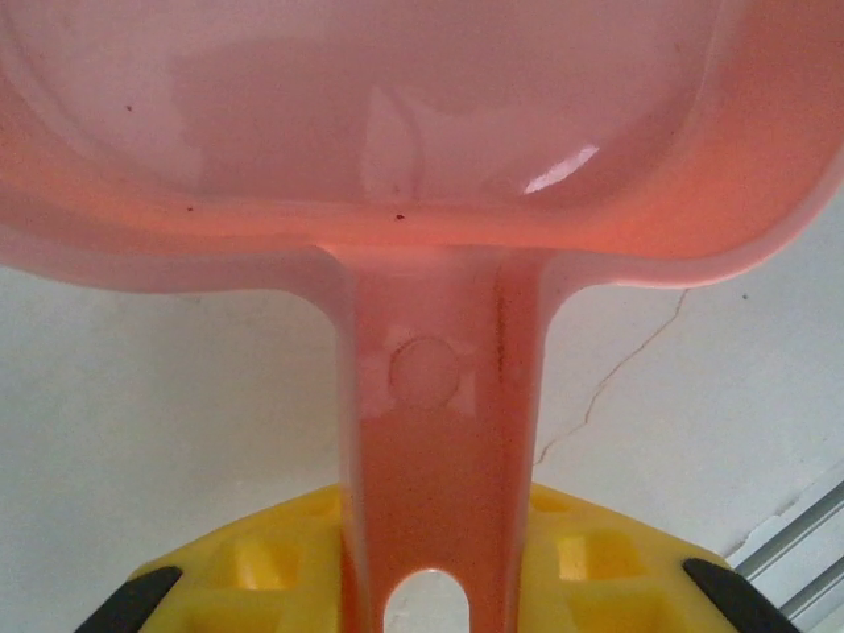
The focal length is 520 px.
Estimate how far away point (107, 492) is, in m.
0.094
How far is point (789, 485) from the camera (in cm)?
14.6
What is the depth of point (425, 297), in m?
0.068
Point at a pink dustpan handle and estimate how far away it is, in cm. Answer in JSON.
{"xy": [446, 326], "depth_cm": 6.9}
